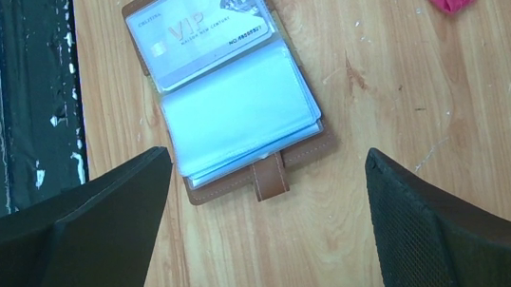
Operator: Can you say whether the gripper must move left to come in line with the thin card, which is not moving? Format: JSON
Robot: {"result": true}
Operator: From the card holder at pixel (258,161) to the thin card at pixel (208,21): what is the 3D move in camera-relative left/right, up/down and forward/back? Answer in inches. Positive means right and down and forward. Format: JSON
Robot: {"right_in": -1.4, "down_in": -3.7, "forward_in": 0.9}
